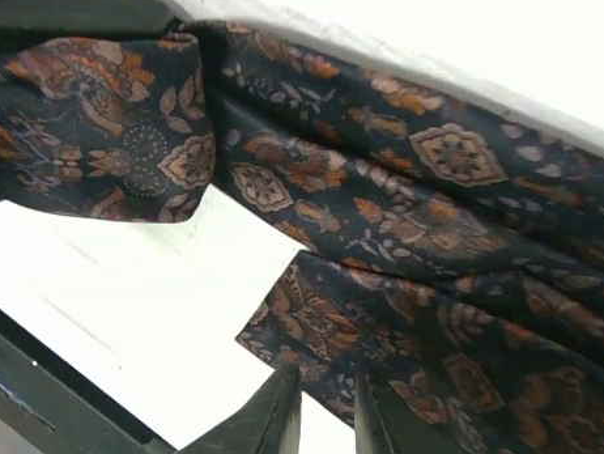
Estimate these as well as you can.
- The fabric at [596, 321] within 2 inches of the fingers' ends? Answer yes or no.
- No
